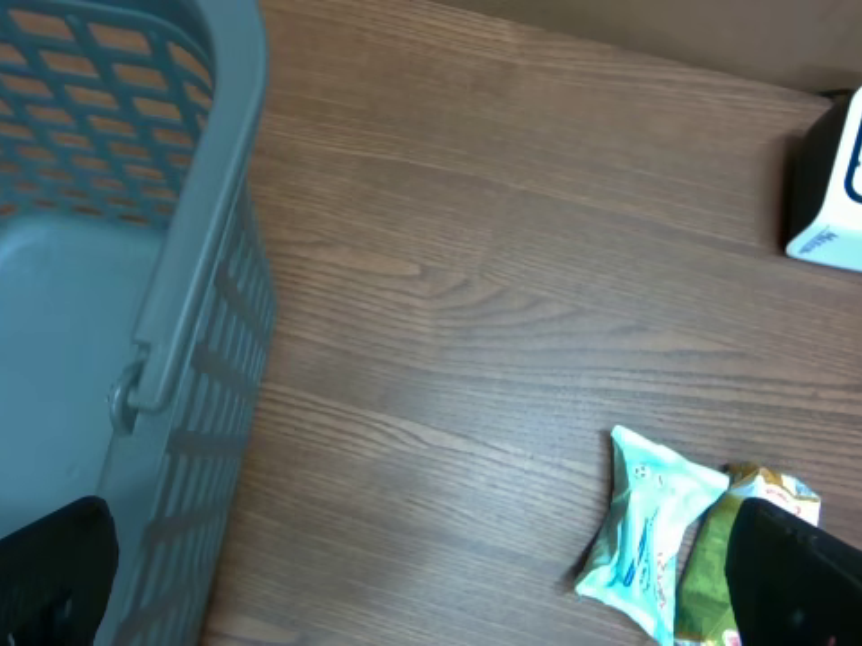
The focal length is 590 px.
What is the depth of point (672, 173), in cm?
49.9
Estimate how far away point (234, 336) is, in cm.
32.3
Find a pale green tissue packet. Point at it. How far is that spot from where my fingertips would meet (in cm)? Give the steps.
Where the fingertips would meet: pixel (406, 531), depth ≈ 9.5 cm
Pale green tissue packet: pixel (667, 487), depth ≈ 40.5 cm
Forward = object depth − fingertip depth = 40.5 − 9.5 = 31.0 cm
Right of the fingertips ≈ 17.9 cm
Down from the fingertips ≈ 7.9 cm
Straight-line distance = √(forward² + right² + down²) = √(31.0² + 17.9² + 7.9²) = 36.7 cm
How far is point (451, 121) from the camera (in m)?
0.508
